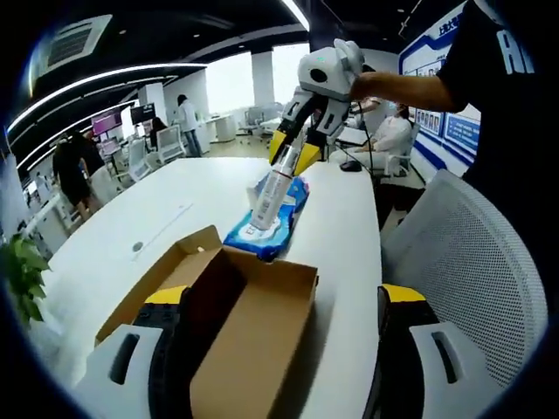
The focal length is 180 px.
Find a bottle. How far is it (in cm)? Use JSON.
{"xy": [278, 182], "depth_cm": 23.7}
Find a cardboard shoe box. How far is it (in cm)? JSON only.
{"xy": [247, 310], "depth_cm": 26.7}
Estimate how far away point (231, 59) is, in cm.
400.4
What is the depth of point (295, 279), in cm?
26.0
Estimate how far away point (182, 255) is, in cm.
34.5
